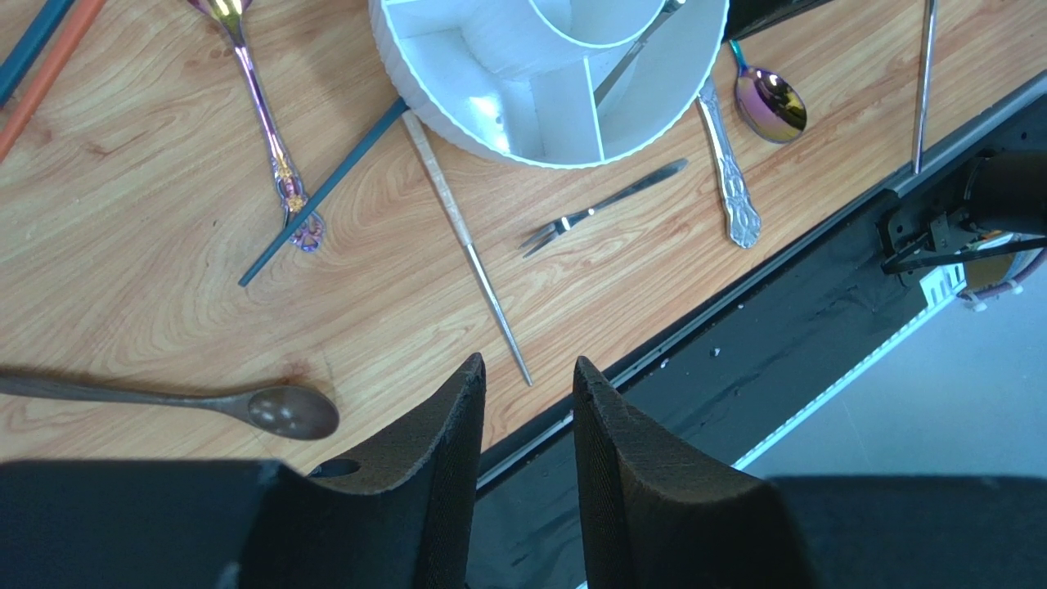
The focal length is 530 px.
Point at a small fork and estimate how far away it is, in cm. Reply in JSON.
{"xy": [561, 226], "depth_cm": 32.6}
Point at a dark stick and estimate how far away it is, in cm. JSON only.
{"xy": [325, 189], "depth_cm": 27.9}
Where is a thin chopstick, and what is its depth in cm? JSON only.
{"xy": [42, 25], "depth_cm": 22.9}
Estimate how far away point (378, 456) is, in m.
0.078
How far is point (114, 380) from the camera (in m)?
0.274
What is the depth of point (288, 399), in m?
0.291
